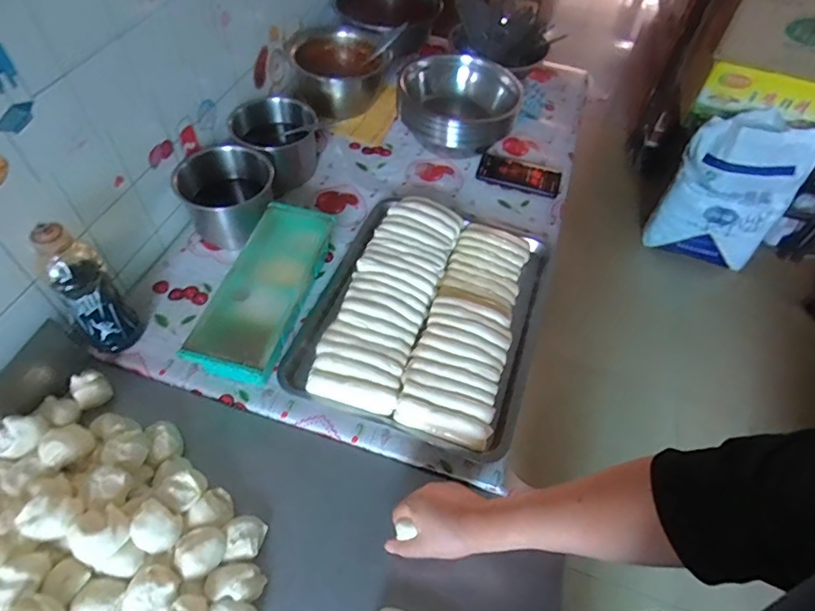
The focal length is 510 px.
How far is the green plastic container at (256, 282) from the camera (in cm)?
78.0
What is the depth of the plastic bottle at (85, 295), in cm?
67.9
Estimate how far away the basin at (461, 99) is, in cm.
106.2
